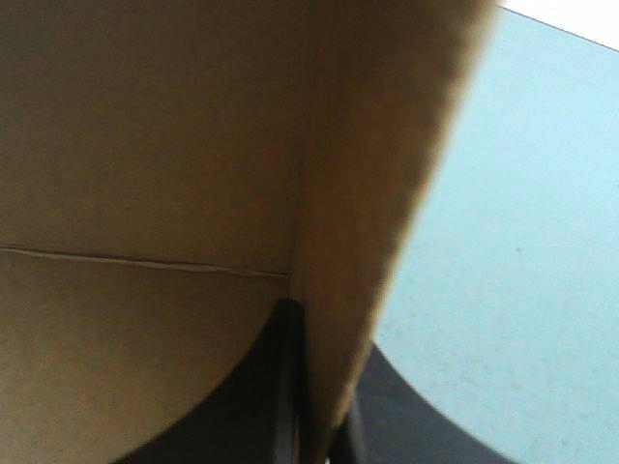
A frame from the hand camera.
Which sits further from the lens, pixel (500, 227) or pixel (280, 414)?
=> Pixel (500, 227), it's more distant.
distance from camera to pixel (411, 426) (inches)?
=> Its depth is about 2.7 inches.
What's the distance to pixel (209, 403) from the camera position (inches)?
=> The camera is 2.9 inches from pixel (209, 403).
Distance of pixel (523, 303) from the lens (inches)?
=> It's roughly 8.9 inches from the lens.
Range to pixel (477, 337) (inches)?
=> Roughly 8.4 inches.
